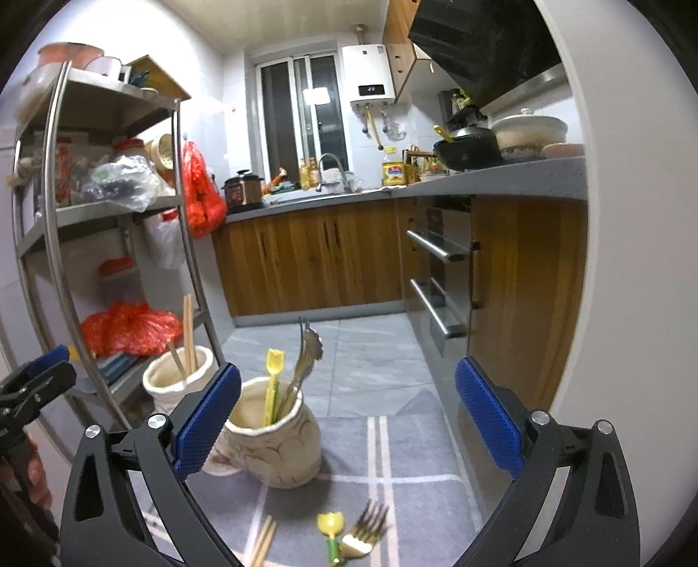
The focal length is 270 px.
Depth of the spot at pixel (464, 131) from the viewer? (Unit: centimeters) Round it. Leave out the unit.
85

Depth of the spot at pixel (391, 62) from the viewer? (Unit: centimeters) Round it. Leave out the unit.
146

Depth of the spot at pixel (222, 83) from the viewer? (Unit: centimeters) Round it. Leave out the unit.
158

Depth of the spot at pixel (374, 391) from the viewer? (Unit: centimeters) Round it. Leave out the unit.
109

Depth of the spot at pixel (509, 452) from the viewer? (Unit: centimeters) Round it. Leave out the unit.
6

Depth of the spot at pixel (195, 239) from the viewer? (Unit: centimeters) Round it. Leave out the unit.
141

